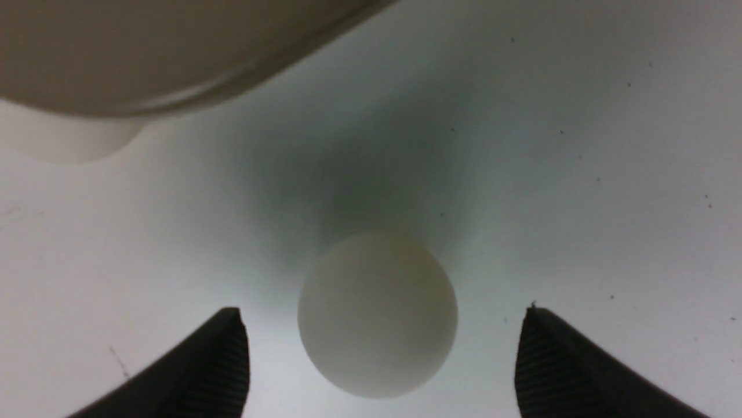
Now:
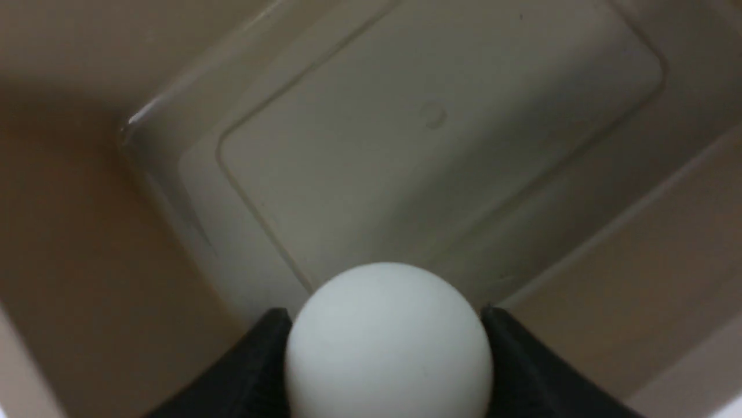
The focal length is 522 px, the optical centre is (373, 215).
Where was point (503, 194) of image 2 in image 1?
out of view
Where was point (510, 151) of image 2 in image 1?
out of view
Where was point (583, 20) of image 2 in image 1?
out of view
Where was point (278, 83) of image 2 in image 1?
out of view
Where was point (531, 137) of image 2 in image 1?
out of view
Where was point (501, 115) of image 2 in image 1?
out of view
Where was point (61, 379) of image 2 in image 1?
out of view
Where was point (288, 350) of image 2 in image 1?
on the gripper
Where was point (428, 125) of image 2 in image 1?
out of view
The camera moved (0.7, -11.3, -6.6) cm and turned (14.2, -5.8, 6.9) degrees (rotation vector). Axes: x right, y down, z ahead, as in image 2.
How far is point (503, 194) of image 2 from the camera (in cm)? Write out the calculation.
In image 1: out of view, so can't triangulate
Depth by eye ≈ 21.1 cm
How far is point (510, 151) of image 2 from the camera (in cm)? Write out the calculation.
In image 1: out of view, so can't triangulate
Depth by eye ≈ 21.3 cm
